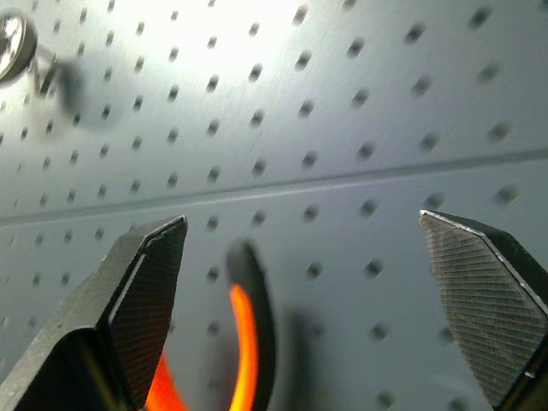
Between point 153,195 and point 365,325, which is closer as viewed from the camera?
point 365,325

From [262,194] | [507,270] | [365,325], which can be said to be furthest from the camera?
[262,194]

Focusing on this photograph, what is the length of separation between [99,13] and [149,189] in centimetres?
13.2

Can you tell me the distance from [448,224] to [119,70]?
21.2 centimetres

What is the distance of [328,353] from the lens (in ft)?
0.479

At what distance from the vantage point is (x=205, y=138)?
188mm

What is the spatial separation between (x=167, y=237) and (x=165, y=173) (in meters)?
0.120

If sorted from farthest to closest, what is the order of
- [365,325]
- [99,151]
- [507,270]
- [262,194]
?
[99,151] → [262,194] → [365,325] → [507,270]

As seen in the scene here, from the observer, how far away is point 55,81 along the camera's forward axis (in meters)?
0.234

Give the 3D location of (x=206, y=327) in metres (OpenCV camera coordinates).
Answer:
(-0.033, 0.060, 0.168)

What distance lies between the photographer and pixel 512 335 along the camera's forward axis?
0.067 m

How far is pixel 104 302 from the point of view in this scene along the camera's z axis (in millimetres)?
60

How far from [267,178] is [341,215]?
4.1 cm

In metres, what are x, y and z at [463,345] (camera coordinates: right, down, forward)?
(0.046, 0.034, 0.083)

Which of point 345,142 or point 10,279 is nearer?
point 345,142

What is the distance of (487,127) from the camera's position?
14.0cm

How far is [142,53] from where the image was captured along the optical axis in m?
0.211

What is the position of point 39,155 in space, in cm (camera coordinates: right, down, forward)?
(-16.2, -3.5, 23.3)

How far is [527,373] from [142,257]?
77 millimetres

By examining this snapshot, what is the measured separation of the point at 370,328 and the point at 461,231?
2.92 inches

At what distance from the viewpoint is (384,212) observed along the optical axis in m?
0.149

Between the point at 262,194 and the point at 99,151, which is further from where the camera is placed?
the point at 99,151

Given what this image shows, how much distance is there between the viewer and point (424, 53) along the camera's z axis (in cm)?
15.2
